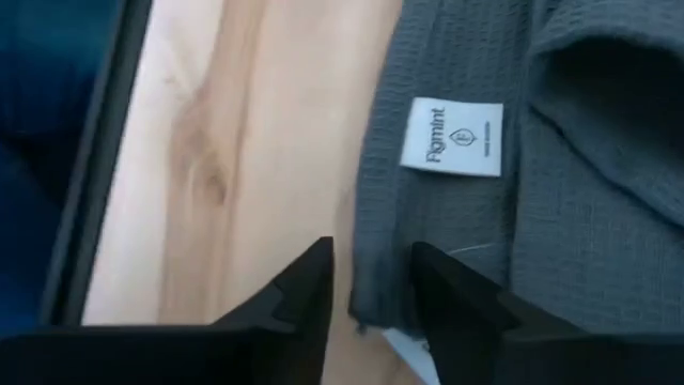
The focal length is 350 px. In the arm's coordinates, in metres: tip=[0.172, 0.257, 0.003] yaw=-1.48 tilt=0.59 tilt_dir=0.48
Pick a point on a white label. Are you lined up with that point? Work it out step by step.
White label: at (451, 136)
Spot straight below the gripper: (376, 253)
Offset right in the picture ≈ 0.026 m
Offset up in the picture ≈ 0.041 m
Picture right, in the arm's axes = (cos(yaw), sin(yaw)) = (cos(-1.48), sin(-1.48)) = (0.091, -0.996)
Picture up, in the arm's axes = (-sin(yaw), cos(yaw)) = (0.996, 0.091)
Move = offset right * picture right + offset up * picture up = 0.026 * (0.091, -0.996) + 0.041 * (0.996, 0.091) = (0.043, -0.022) m
Goal = tip + move = (0.172, 0.257) + (0.043, -0.022) = (0.215, 0.235) m
Length of the move = sqrt(0.043^2 + (-0.022)^2) = 0.048 m
Lined up (within 0.02 m)? 0.048 >= 0.02, so no
